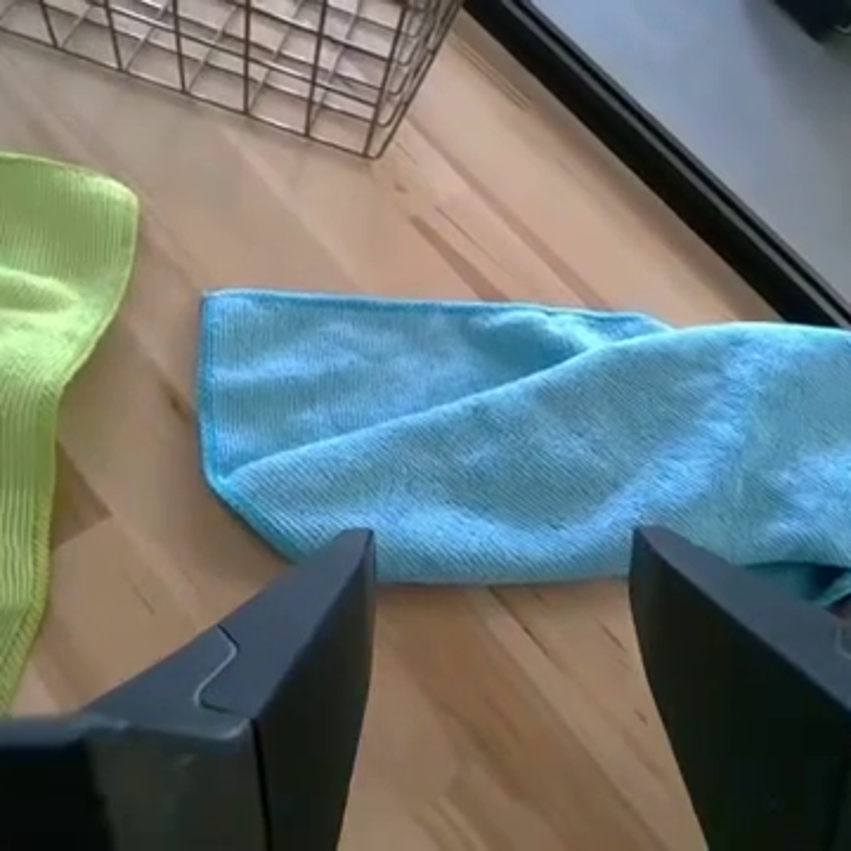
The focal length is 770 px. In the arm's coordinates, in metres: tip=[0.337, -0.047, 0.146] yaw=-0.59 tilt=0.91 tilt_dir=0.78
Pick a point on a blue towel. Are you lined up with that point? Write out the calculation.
Blue towel: at (490, 429)
Spot straight below the gripper: (345, 726)
Offset right in the image ≈ 0.046 m
Offset up in the image ≈ 0.106 m
Image right, in the arm's axes = (cos(yaw), sin(yaw)) = (cos(-0.59), sin(-0.59)) = (0.831, -0.556)
Image up, in the arm's axes = (-sin(yaw), cos(yaw)) = (0.556, 0.831)
Move = offset right × image right + offset up × image up = 0.046 × (0.831, -0.556) + 0.106 × (0.556, 0.831) = (0.097, 0.063) m
Target = tip + move = (0.337, -0.047) + (0.097, 0.063) = (0.434, 0.016) m
Length of the move = √(0.097² + 0.063²) = 0.116 m
Lined up (within 0.02 m)? 0.116 ≥ 0.02, so no
